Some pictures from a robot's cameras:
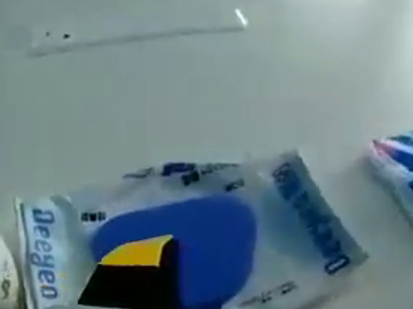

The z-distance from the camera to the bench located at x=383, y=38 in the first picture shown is 38.0 cm.
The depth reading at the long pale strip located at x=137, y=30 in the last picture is 36.8 cm.
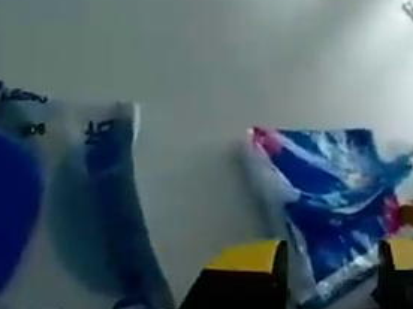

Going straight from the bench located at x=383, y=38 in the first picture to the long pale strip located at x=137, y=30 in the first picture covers 34.4 cm.
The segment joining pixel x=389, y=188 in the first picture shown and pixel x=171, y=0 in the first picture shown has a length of 37.5 cm.
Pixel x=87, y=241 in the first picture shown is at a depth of 19.5 cm.
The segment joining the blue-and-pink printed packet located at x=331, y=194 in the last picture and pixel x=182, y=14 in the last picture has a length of 17.7 cm.
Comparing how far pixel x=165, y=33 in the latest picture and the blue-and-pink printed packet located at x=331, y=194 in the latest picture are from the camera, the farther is pixel x=165, y=33 in the latest picture.
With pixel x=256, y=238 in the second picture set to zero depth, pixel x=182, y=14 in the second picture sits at 7.5 cm.
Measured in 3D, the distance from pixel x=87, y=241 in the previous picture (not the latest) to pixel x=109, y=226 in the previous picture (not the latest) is 1.9 cm.
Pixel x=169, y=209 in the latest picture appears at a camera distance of 15.5 cm.
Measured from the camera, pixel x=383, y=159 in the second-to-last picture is 21.8 cm away.
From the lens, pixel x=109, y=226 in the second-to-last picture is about 20.2 cm away.
